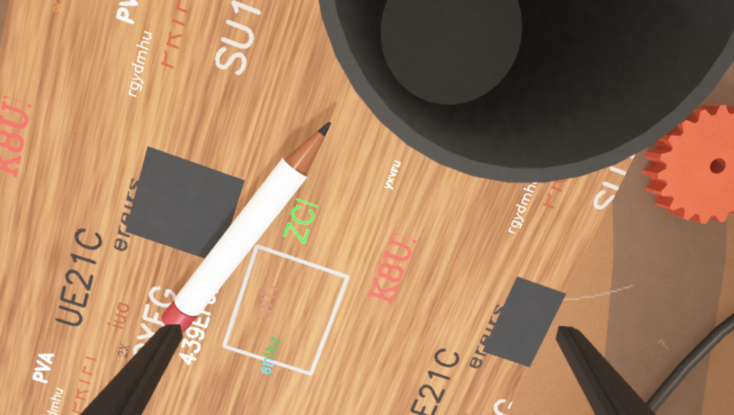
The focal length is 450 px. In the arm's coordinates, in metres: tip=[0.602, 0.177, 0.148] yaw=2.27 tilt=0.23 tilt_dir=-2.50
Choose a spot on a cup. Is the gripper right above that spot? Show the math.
Cup: at (531, 76)
Spot straight below the gripper: (366, 233)
Error right in the image ≈ 0.056 m
Error up in the image ≈ 0.063 m
Image right, in the arm's axes = (cos(yaw), sin(yaw)) = (cos(2.27), sin(2.27)) = (-0.644, 0.765)
Image up, in the arm's axes = (-sin(yaw), cos(yaw)) = (-0.765, -0.644)
Move = error right · image right + error up · image up = 0.056 · (-0.644, 0.765) + 0.063 · (-0.765, -0.644) = (-0.084, 0.002) m
New position = tip + move = (0.602, 0.177) + (-0.084, 0.002) = (0.518, 0.179) m
Length of the move = √((-0.084)² + 0.002²) = 0.084 m
Lined up (within 0.02 m)? 0.084 ≥ 0.02, so no
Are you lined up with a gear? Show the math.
Gear: at (696, 166)
Spot straight below the gripper: (366, 233)
Error right in the image ≈ 0.128 m
Error up in the image ≈ 0.030 m
Image right, in the arm's axes = (cos(yaw), sin(yaw)) = (cos(2.27), sin(2.27)) = (-0.644, 0.765)
Image up, in the arm's axes = (-sin(yaw), cos(yaw)) = (-0.765, -0.644)
Move = error right · image right + error up · image up = 0.128 · (-0.644, 0.765) + 0.030 · (-0.765, -0.644) = (-0.105, 0.079) m
New position = tip + move = (0.602, 0.177) + (-0.105, 0.079) = (0.497, 0.256) m
Length of the move = √((-0.105)² + 0.079²) = 0.131 m
Lined up (within 0.02 m)? 0.131 ≥ 0.02, so no
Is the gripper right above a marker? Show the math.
Marker: at (243, 233)
Spot straight below the gripper: (366, 233)
Error right in the image ≈ -0.049 m
Error up in the image ≈ 0.004 m
Image right, in the arm's axes = (cos(yaw), sin(yaw)) = (cos(2.27), sin(2.27)) = (-0.644, 0.765)
Image up, in the arm's axes = (-sin(yaw), cos(yaw)) = (-0.765, -0.644)
Move = error right · image right + error up · image up = -0.049 · (-0.644, 0.765) + 0.004 · (-0.765, -0.644) = (0.028, -0.040) m
New position = tip + move = (0.602, 0.177) + (0.028, -0.040) = (0.630, 0.137) m
Length of the move = √(0.028² + (-0.040)²) = 0.049 m
Lined up (within 0.02 m)? 0.049 ≥ 0.02, so no
